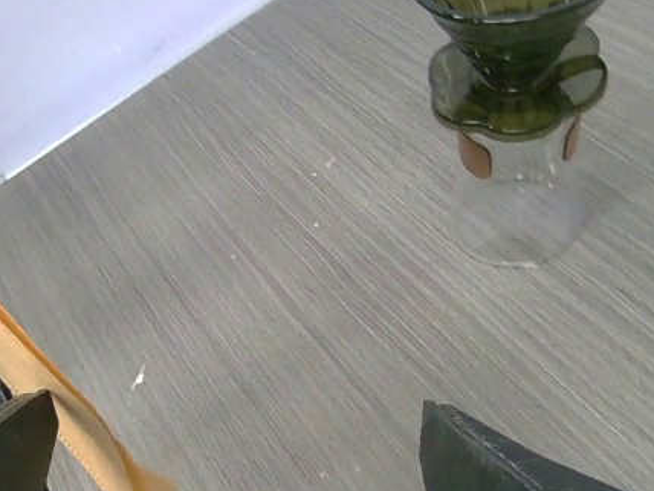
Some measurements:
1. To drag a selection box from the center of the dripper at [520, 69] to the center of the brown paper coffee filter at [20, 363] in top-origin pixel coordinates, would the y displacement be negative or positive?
positive
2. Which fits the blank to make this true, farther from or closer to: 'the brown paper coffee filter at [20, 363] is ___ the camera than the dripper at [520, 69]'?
closer to
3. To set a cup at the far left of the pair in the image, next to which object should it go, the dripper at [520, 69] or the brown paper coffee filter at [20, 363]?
the brown paper coffee filter
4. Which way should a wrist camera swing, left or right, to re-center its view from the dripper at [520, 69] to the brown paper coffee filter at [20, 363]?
left
